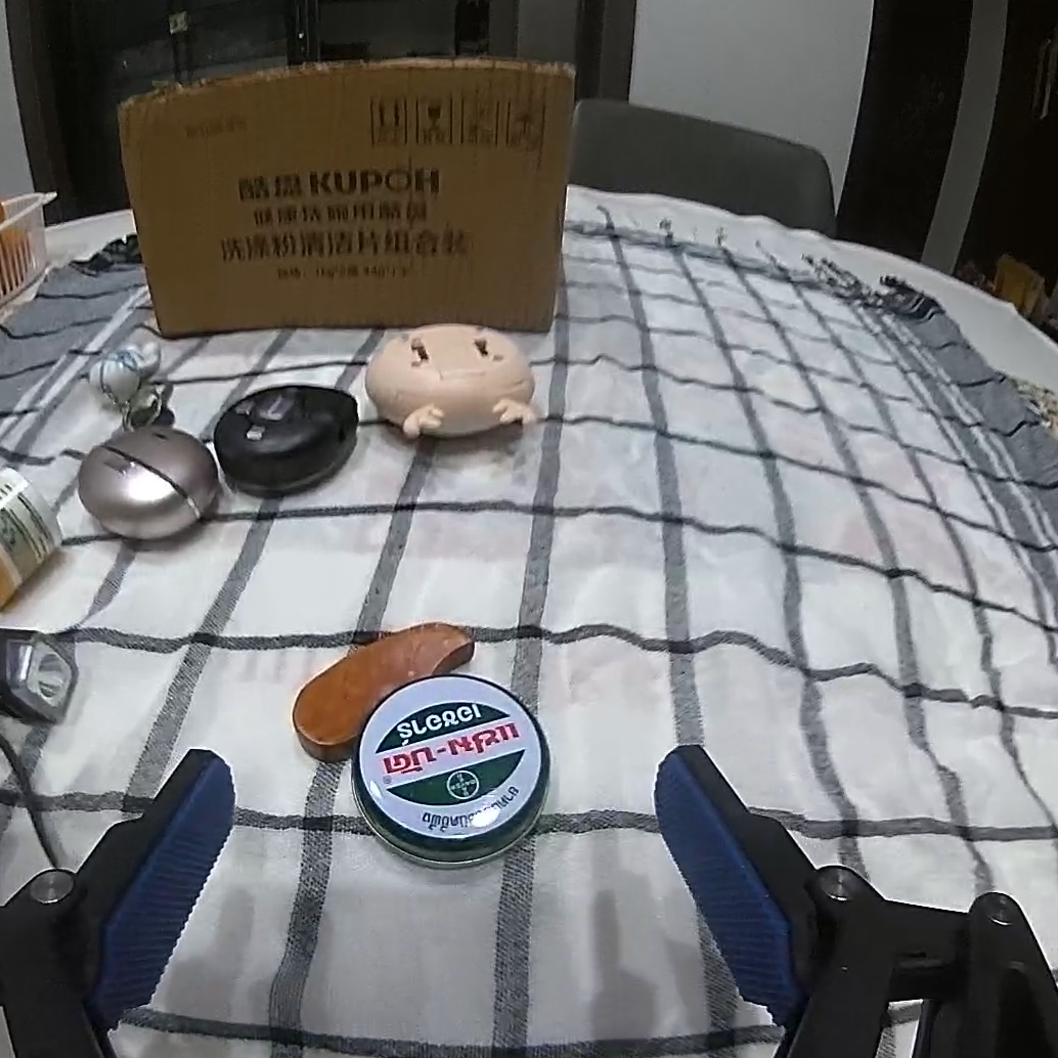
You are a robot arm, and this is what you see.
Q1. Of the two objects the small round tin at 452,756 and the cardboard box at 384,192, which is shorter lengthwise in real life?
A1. The small round tin

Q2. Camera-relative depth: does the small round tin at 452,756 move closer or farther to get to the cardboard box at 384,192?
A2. Farther

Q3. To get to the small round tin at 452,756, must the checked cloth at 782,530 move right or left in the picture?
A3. Left

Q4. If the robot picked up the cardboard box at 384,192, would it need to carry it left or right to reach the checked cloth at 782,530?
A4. Right

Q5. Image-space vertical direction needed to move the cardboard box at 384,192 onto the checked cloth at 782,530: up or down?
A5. Down

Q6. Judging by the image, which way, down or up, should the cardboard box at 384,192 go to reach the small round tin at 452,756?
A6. Down

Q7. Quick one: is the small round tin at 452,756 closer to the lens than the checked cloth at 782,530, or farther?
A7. Closer

